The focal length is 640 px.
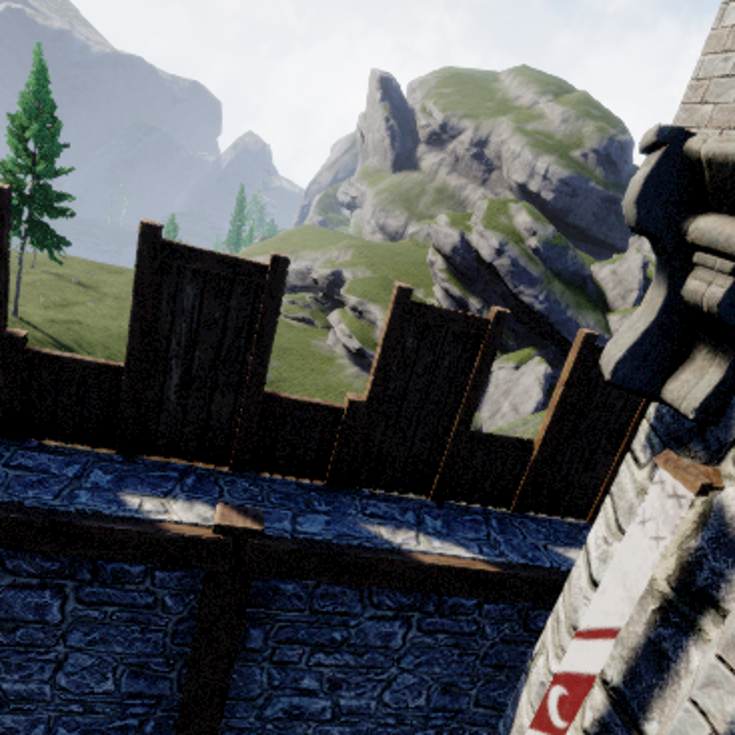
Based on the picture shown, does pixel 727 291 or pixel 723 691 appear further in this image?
pixel 727 291

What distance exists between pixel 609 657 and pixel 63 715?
481 centimetres

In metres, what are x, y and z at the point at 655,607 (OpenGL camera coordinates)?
(1.73, -1.44, -3.60)

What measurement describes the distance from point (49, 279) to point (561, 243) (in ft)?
138

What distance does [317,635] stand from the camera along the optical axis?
567cm

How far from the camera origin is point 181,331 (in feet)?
18.3

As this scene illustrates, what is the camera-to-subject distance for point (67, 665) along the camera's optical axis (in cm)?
537

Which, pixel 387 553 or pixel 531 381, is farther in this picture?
pixel 531 381

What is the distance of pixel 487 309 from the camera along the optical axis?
179ft

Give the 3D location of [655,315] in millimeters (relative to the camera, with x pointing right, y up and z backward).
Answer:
(1682, 282, -3720)

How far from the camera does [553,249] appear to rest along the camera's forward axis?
52.5 meters

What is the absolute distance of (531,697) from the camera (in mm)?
4611

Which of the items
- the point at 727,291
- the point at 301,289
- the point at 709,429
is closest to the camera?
the point at 727,291

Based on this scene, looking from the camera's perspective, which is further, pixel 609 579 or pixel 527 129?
pixel 527 129

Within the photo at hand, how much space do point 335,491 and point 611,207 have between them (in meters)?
75.0

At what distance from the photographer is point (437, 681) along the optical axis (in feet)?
20.0

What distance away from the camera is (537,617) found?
19.7ft

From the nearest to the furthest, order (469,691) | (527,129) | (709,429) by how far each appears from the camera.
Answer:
1. (709,429)
2. (469,691)
3. (527,129)

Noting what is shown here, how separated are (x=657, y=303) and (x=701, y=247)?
0.41 m

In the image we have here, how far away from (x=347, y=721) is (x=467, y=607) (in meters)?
1.78

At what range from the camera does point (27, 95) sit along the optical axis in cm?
3842

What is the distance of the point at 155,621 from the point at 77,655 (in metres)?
0.74

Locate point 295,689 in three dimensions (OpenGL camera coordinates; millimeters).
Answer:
(-689, -3129, -5861)
